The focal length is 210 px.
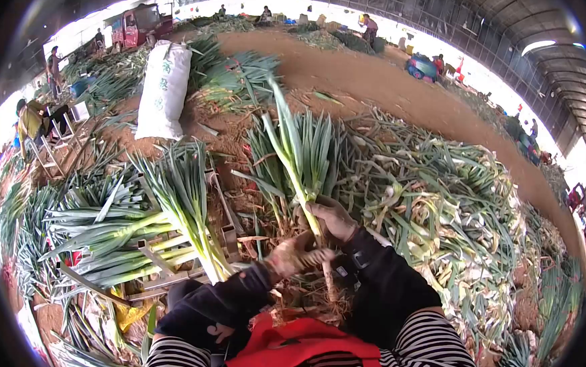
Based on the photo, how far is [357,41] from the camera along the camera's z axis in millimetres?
3918

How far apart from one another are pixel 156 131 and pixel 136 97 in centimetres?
118.1

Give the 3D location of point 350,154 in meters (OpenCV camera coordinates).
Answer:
(0.396, -0.205, 1.387)

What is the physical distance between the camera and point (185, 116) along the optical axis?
1416 mm

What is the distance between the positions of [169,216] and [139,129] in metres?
1.059

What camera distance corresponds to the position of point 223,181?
113.2cm

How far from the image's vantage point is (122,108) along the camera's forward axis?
1.544 m

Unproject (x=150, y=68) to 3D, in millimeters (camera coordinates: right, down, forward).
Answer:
(-1074, -849, 1080)

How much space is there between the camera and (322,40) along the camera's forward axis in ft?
12.957

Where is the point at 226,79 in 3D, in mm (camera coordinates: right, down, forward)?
(-578, -888, 1541)

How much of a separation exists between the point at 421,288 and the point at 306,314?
496 millimetres

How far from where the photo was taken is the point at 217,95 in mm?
1562

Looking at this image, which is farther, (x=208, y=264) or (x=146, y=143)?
(x=146, y=143)

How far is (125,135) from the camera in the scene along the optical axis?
1.288 metres

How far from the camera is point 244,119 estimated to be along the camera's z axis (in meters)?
1.540

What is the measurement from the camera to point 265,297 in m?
0.341

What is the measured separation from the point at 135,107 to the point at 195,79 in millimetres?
941

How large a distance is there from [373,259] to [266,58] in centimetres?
198.8

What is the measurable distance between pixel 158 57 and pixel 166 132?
0.606m
